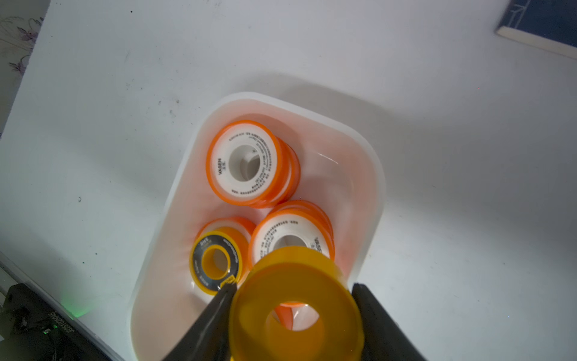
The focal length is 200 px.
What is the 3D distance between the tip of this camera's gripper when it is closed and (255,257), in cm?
7.7

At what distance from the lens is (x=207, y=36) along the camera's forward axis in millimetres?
250

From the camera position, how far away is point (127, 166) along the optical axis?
0.262 meters

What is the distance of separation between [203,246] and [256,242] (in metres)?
0.055

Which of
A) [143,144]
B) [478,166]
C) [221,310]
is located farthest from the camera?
[143,144]

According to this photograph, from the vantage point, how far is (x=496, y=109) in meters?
0.184

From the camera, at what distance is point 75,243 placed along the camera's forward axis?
27.1cm

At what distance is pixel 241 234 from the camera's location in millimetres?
190

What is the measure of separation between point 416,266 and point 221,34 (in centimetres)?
31.9

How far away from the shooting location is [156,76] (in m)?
0.262

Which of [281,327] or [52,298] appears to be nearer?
[281,327]

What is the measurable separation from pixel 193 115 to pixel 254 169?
0.403 ft

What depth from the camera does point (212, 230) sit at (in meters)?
0.188

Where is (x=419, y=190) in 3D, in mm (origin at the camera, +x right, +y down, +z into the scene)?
(123, 10, 192)

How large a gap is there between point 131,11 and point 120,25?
0.078 ft

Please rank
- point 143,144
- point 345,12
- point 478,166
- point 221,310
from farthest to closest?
point 143,144 → point 345,12 → point 478,166 → point 221,310

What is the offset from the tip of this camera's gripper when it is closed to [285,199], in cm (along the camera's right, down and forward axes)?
(-0.5, -3.2, 10.7)

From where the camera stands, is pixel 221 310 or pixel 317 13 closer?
pixel 221 310

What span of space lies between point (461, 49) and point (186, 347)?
284 millimetres

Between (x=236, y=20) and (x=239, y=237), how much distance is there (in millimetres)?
236

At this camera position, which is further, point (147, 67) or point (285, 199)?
point (147, 67)

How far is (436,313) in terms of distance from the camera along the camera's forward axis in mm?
183

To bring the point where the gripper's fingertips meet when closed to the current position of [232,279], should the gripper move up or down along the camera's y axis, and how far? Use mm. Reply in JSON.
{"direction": "down", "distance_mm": 31}

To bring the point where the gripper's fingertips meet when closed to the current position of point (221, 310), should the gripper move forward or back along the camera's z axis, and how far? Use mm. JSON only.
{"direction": "back", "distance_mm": 24}

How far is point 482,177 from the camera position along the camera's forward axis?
0.182m

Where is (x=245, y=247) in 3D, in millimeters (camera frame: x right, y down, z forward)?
(-40, 57, 183)

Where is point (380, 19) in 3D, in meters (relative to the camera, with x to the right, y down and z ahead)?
(0.094, -0.155, 0.209)
